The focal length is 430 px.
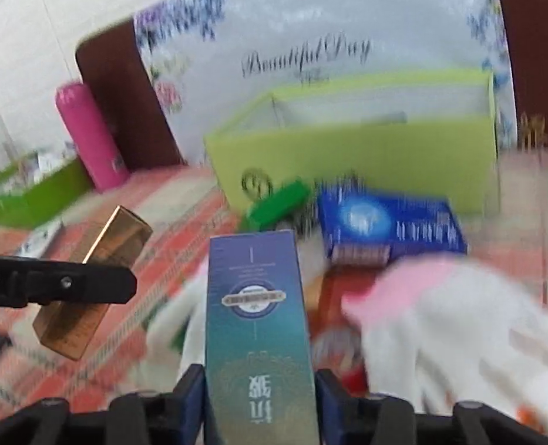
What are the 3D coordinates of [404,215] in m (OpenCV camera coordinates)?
(0.097, -0.007, 0.318)

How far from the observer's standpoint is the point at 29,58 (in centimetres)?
73.1

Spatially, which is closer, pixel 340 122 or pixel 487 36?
pixel 487 36

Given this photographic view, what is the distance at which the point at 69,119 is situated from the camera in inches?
25.17

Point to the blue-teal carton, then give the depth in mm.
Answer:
[258, 354], 129 mm

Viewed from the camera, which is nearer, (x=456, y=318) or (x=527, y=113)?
(x=456, y=318)

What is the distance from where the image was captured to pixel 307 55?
49.7cm

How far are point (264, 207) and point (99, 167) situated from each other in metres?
0.436

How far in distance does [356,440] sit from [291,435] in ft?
0.085

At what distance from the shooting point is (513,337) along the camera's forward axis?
19.8 centimetres

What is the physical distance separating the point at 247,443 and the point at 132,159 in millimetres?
691

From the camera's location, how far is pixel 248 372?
0.124 m

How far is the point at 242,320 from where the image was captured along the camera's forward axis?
141 mm

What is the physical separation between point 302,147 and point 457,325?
0.218 meters

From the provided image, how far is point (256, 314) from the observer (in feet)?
0.468

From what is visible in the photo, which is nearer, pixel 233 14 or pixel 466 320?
pixel 466 320

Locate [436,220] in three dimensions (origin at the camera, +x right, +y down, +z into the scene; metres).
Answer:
(0.124, -0.004, 0.319)

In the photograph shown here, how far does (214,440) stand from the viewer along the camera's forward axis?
0.351 feet
